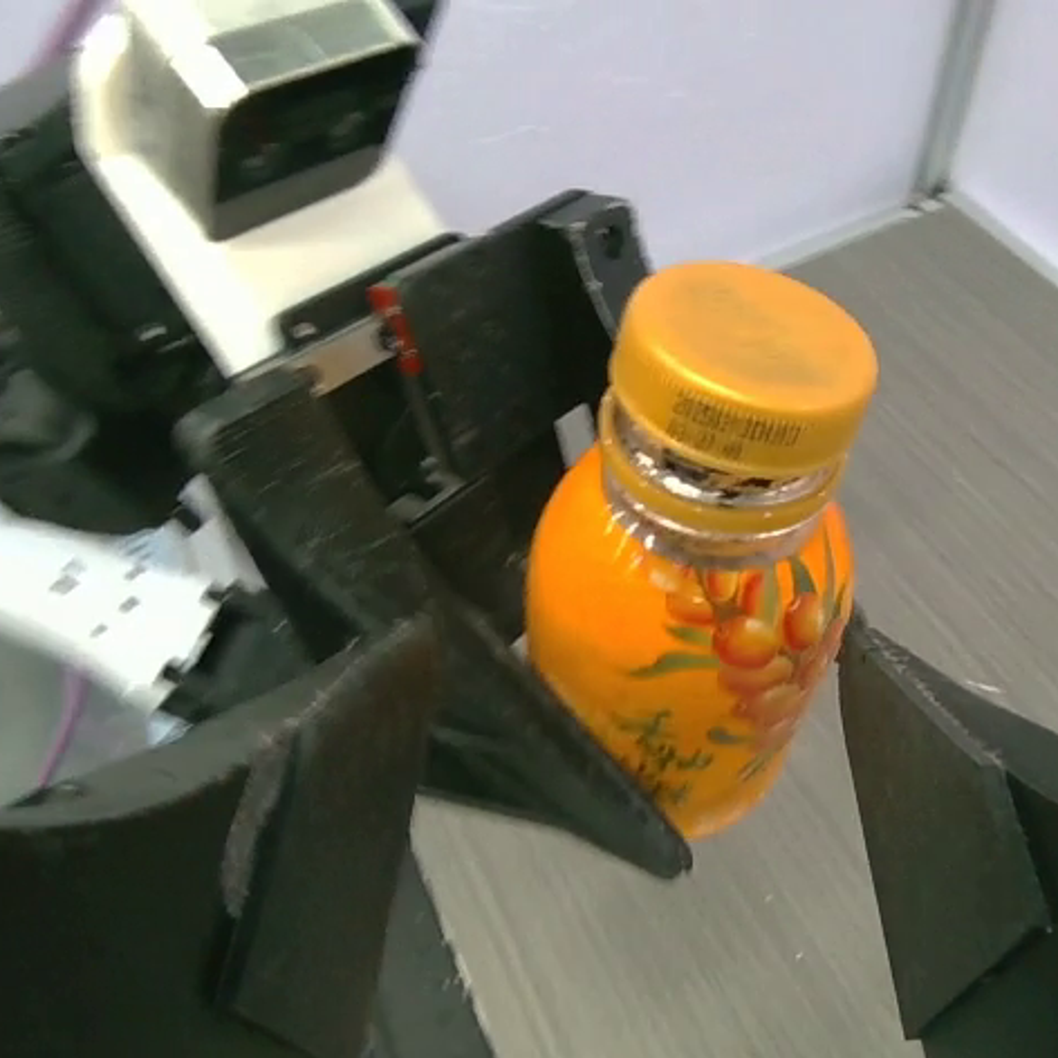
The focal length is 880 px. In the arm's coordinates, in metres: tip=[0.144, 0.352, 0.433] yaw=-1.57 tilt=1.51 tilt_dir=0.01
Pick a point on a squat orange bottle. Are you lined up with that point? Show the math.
Squat orange bottle: at (689, 561)
Going straight down, the gripper lands at: (634, 642)
Gap right in the image ≈ 0.010 m
Gap up in the image ≈ 0.005 m
Image right, in the arm's axes = (cos(yaw), sin(yaw)) = (cos(-1.57), sin(-1.57)) = (0.001, -1.000)
Image up, in the arm's axes = (-sin(yaw), cos(yaw)) = (1.000, 0.001)
Move = gap right × image right + gap up × image up = 0.010 × (0.001, -1.000) + 0.005 × (1.000, 0.001) = (0.005, -0.010) m
New position = tip + move = (0.144, 0.352) + (0.005, -0.010) = (0.149, 0.342) m
Length of the move = √(0.005² + (-0.010)²) = 0.011 m
Lined up (within 0.02 m)? 0.011 < 0.02, so yes
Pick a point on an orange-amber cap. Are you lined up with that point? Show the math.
Orange-amber cap: at (740, 368)
Going straight down, the gripper lands at: (634, 642)
Gap right in the image ≈ 0.017 m
Gap up in the image ≈ 0.015 m
Image right, in the arm's axes = (cos(yaw), sin(yaw)) = (cos(-1.57), sin(-1.57)) = (0.001, -1.000)
Image up, in the arm's axes = (-sin(yaw), cos(yaw)) = (1.000, 0.001)
Move = gap right × image right + gap up × image up = 0.017 × (0.001, -1.000) + 0.015 × (1.000, 0.001) = (0.015, -0.017) m
New position = tip + move = (0.144, 0.352) + (0.015, -0.017) = (0.159, 0.335) m
Length of the move = √(0.015² + (-0.017)²) = 0.023 m
Lined up (within 0.02 m)? 0.023 ≥ 0.02, so no
